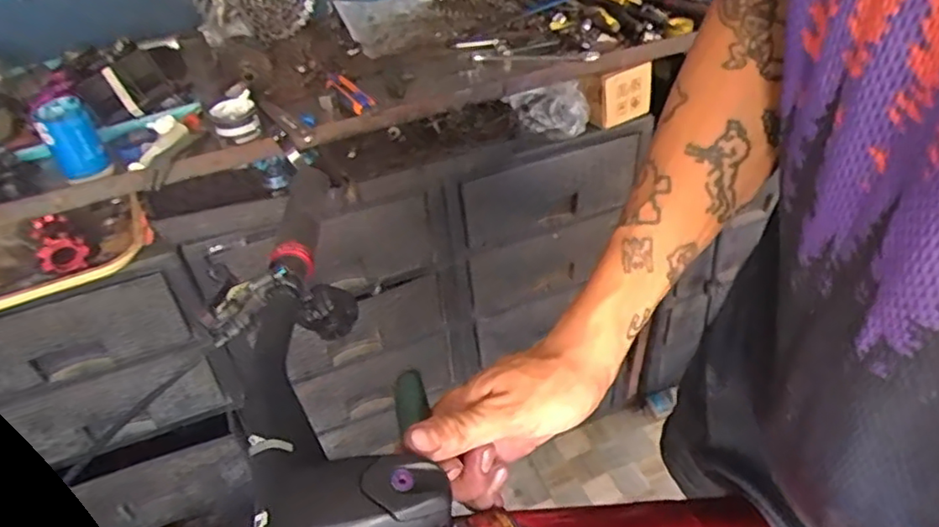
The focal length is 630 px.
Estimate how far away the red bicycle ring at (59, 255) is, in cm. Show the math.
Opposite edges: (35, 254), (90, 254)
Physical size ~ 6.5 cm
Size in the image = 90 - 35 = 55 px
Distance = focal length * physical size / size in the image = 630 * 6.5 / 55 = 74.5 cm
